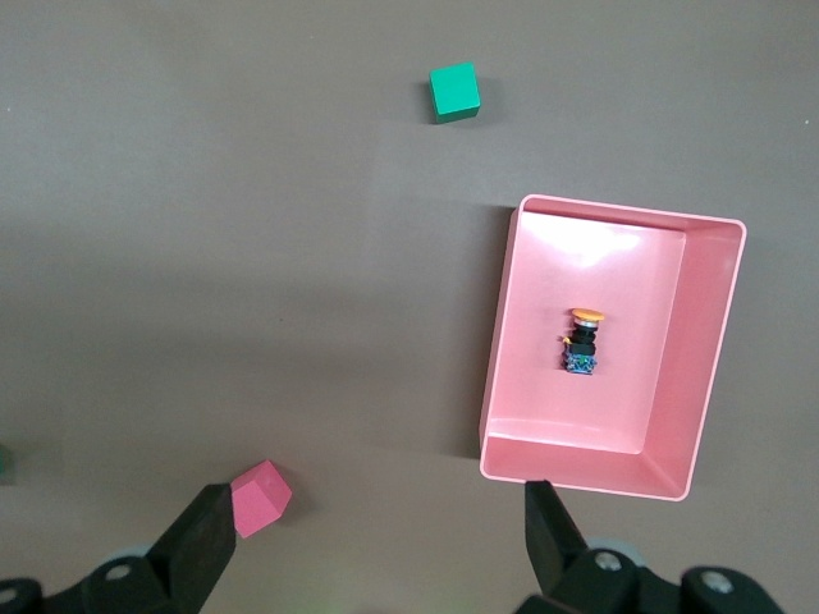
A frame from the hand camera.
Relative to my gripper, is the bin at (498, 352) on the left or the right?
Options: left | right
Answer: right
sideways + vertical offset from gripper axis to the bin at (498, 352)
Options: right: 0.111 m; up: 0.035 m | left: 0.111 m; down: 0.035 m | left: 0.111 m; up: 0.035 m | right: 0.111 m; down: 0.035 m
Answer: right: 0.111 m; down: 0.035 m
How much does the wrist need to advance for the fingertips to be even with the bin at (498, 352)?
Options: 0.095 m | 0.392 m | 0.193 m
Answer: 0.392 m
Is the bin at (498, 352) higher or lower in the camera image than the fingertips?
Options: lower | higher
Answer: higher
